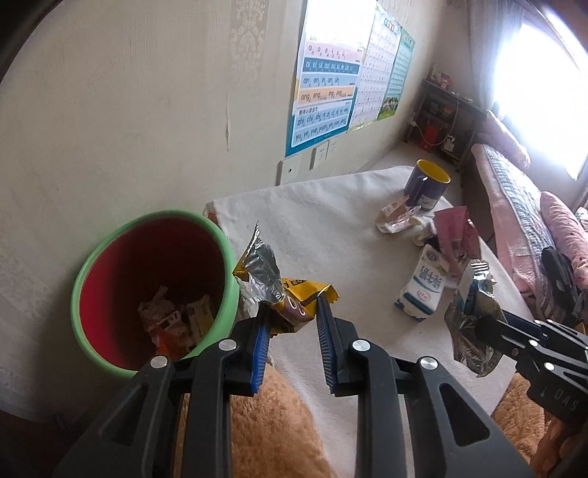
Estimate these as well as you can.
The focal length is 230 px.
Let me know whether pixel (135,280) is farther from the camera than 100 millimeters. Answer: yes
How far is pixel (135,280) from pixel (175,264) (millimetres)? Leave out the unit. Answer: 85
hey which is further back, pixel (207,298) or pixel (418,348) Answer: pixel (207,298)
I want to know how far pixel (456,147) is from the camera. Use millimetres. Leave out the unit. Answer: 1682
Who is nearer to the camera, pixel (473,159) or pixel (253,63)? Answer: pixel (253,63)
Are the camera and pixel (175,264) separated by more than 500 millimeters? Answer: no
